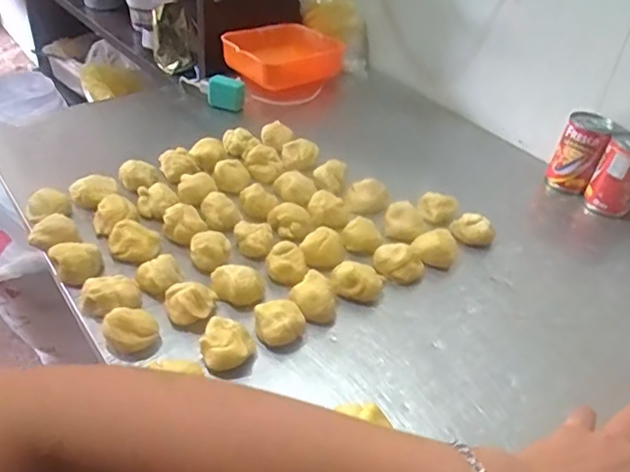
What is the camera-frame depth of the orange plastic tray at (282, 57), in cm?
89.3
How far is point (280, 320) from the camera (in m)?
0.468
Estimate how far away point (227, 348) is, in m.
0.440
